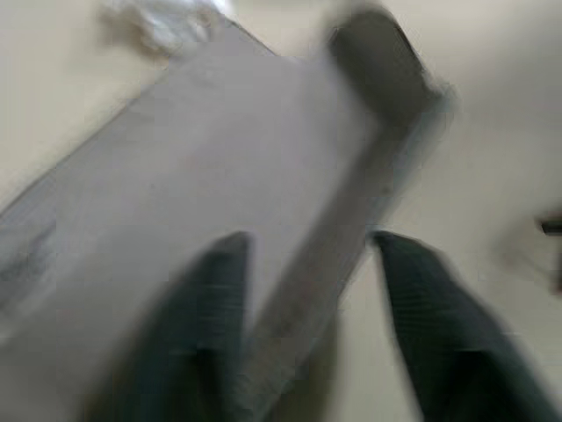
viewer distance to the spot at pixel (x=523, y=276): 11.6 cm.
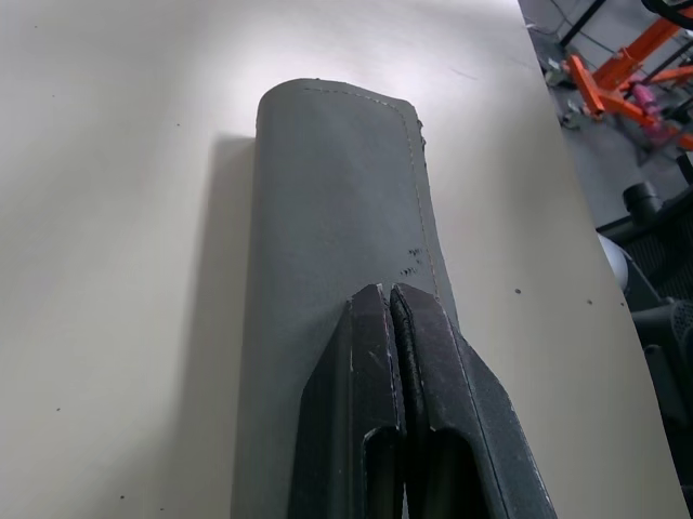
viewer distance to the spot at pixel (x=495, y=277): 17.6 cm.
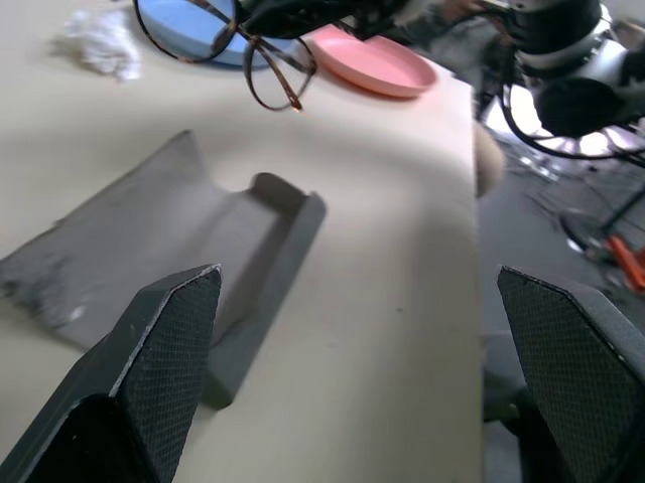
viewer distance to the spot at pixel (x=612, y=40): 31.4 cm.
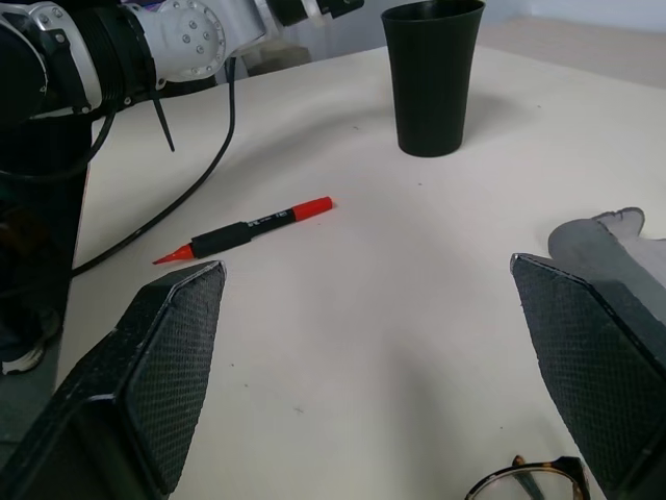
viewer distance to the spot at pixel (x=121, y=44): 26.5 cm.
